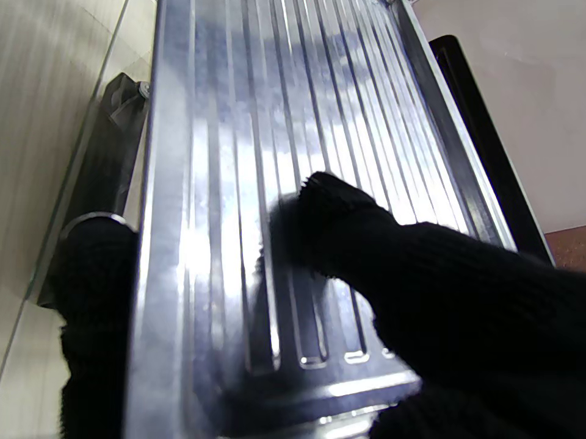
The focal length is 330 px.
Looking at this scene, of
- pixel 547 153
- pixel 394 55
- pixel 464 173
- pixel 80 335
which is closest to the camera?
pixel 80 335

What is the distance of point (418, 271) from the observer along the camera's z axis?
60 mm

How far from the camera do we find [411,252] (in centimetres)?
6.2

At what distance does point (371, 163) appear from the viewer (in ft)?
0.44

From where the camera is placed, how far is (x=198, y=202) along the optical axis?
0.296ft

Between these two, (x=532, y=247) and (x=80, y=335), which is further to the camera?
(x=532, y=247)

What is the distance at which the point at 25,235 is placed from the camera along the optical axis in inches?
5.54

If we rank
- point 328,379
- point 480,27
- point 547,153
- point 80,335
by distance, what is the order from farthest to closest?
point 480,27, point 547,153, point 328,379, point 80,335

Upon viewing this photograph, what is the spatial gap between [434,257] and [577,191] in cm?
55.0

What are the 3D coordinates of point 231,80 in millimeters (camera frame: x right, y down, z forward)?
(-21, -48, 115)

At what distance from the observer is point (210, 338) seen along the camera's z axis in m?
0.08

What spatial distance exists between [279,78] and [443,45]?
0.17 metres

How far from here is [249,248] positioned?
9.3 cm

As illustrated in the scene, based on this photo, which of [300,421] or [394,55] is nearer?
[300,421]

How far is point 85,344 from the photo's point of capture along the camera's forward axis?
0.07 m

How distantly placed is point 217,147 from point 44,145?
107mm

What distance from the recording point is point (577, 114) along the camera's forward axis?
0.48 meters

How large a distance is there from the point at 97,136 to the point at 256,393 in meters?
0.15

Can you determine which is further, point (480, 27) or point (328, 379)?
point (480, 27)

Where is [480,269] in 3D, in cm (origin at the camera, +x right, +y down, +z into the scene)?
(3.2, 0.9, 5.5)

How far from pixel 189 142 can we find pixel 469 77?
211mm

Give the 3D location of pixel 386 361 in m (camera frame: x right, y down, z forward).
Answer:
(0.028, 0.042, 0.098)

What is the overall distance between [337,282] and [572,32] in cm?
67.5
